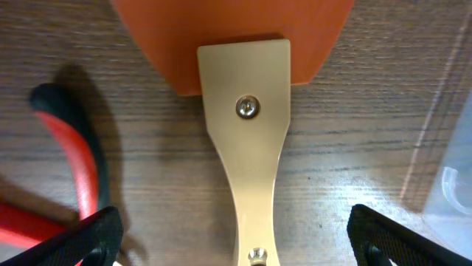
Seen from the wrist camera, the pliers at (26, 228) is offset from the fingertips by 3.9 inches to the left.
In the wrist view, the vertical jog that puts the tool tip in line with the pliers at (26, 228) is 0.7 inches down.
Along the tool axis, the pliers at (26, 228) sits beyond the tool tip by 0.4 inches.
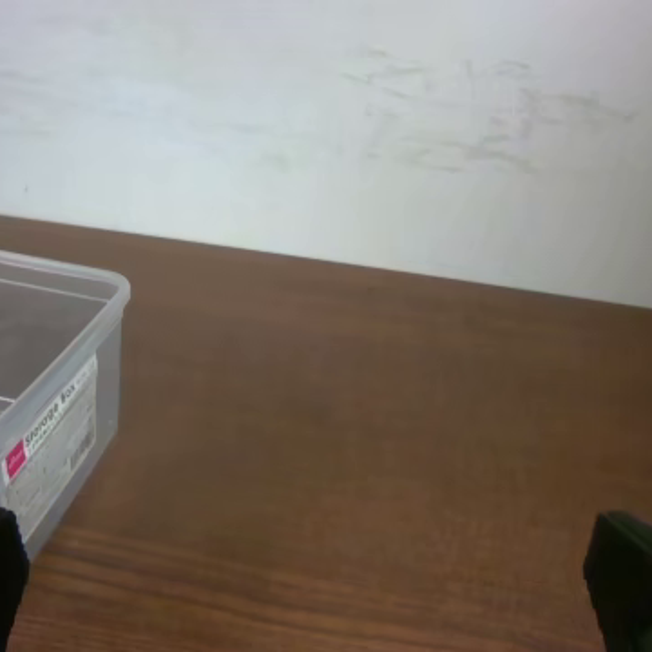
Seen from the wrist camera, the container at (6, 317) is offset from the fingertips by 6.9 inches to the left.
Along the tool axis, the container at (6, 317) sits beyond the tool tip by 9.4 inches.
